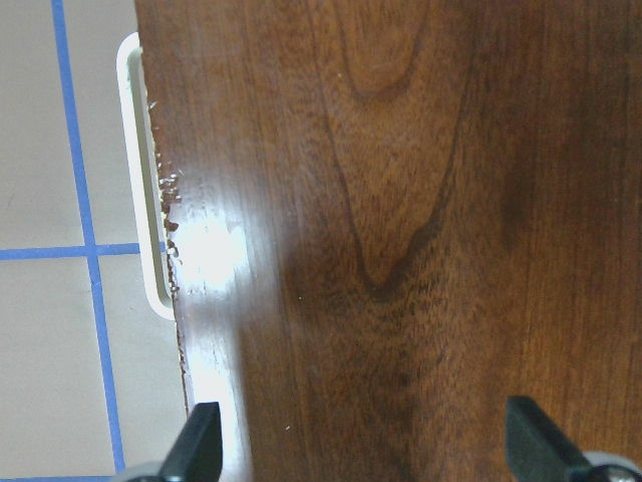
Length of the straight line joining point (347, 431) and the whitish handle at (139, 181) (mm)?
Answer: 204
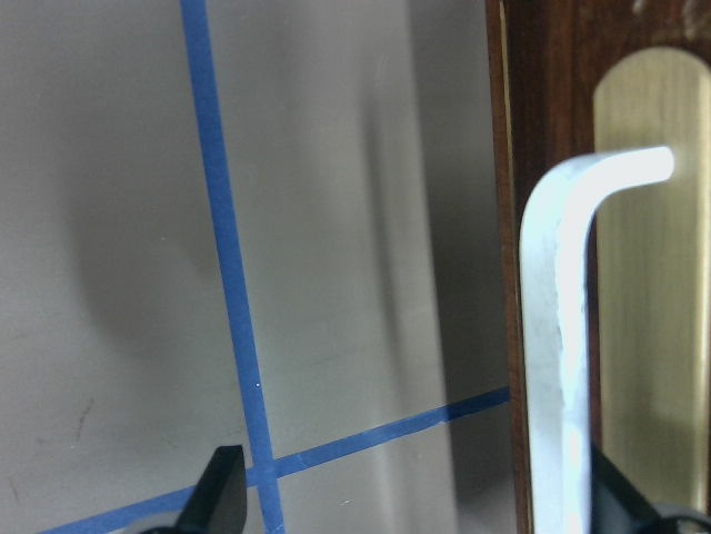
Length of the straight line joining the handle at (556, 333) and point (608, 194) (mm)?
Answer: 34
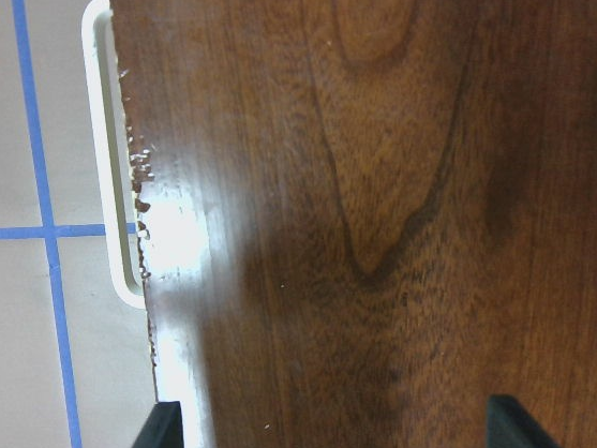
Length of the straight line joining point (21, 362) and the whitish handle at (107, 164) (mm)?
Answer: 258
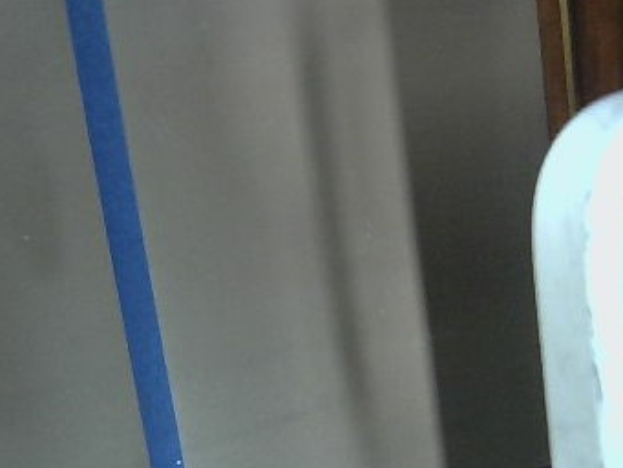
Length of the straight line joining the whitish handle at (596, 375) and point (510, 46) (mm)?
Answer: 176
